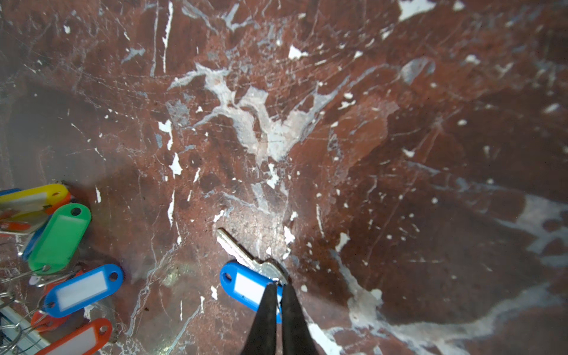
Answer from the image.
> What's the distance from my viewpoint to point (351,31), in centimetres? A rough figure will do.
Maybe 9cm.
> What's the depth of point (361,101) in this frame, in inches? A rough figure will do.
Point (361,101) sits about 4in away.
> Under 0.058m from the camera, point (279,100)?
No.
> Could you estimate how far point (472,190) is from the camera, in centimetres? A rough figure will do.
The camera is 8cm from point (472,190).
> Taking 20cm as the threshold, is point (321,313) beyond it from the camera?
No.
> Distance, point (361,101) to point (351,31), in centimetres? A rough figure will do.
Best guess: 3cm.
